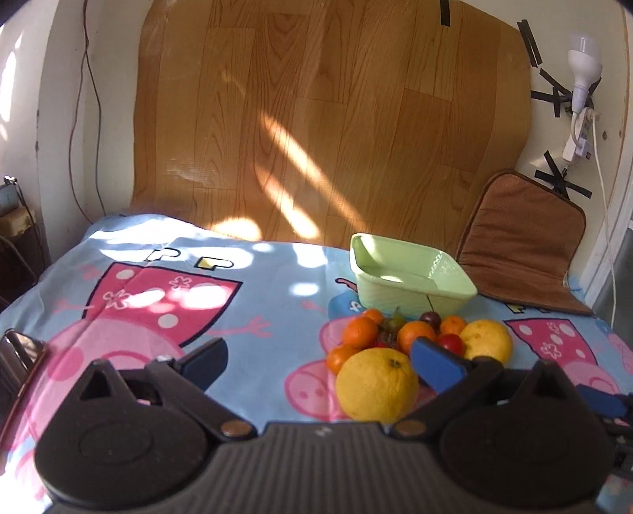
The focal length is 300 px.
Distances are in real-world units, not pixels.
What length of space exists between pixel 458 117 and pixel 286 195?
0.35 meters

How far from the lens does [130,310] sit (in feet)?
0.94

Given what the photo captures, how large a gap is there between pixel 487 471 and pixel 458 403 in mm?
27

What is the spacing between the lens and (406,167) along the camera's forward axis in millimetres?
497

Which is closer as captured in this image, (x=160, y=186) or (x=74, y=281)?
(x=74, y=281)

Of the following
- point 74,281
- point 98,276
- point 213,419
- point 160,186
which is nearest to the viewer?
point 213,419

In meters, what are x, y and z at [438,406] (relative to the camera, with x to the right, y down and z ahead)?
(0.030, 0.035, 0.067)

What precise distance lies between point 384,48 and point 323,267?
39.5 centimetres

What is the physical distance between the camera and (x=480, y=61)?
386mm

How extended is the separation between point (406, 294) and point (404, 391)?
0.17 m

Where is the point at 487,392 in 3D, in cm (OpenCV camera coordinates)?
(5.1, 3.7, 7.5)

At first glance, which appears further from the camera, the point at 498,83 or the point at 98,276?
the point at 498,83

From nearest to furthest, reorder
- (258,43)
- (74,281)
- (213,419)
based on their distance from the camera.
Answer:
(213,419)
(74,281)
(258,43)

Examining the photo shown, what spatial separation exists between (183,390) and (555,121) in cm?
76.2

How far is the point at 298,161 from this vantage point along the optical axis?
502 mm

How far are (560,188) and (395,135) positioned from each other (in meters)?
0.43

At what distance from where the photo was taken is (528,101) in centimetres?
40.6

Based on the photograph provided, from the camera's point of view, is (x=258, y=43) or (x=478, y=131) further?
(x=478, y=131)

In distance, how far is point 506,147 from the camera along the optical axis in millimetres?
453

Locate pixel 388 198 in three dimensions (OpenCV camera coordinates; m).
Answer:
(0.124, -0.138, 0.538)

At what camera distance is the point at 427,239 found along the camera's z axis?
58.1 cm

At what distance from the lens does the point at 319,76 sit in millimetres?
420

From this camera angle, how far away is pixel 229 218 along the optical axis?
0.55 metres
